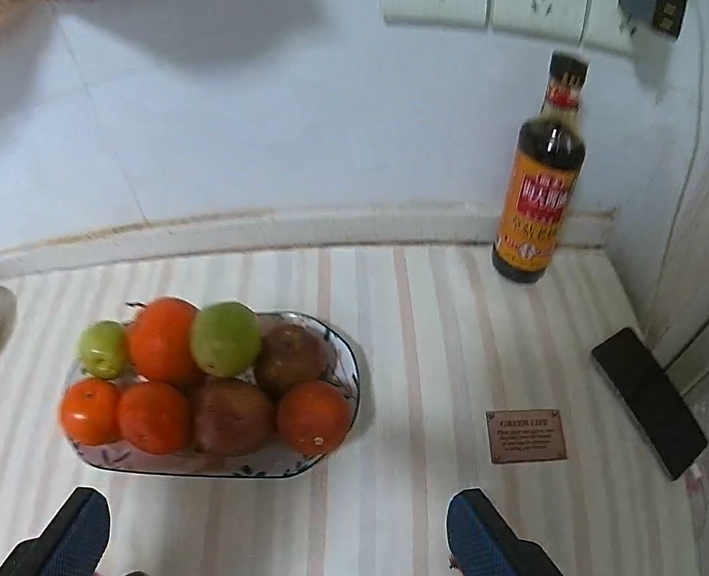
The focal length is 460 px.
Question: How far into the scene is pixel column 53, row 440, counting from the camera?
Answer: 0.356 meters

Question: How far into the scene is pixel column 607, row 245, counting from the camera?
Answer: 0.515 meters

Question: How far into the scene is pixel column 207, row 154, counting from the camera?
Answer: 0.421 meters

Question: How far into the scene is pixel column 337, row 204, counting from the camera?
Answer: 0.485 meters

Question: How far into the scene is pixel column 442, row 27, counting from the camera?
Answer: 0.334 meters

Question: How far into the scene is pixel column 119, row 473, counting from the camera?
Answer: 0.339 meters

